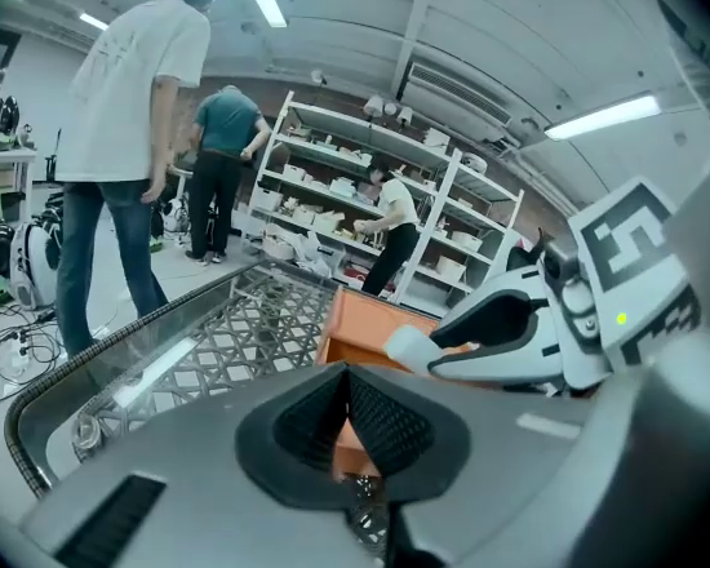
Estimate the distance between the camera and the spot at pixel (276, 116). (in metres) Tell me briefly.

Roughly 2.01 metres from the viewpoint.

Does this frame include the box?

yep

